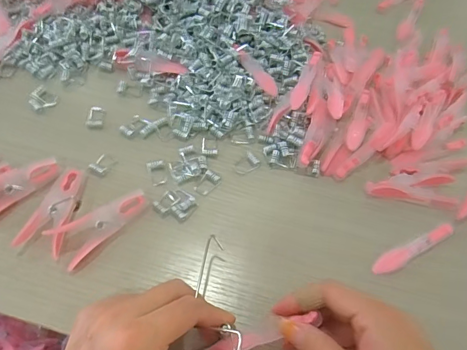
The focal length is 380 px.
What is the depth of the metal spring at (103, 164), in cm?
33.5
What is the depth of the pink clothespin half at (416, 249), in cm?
31.1
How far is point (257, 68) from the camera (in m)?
0.38
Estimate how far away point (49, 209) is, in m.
0.30
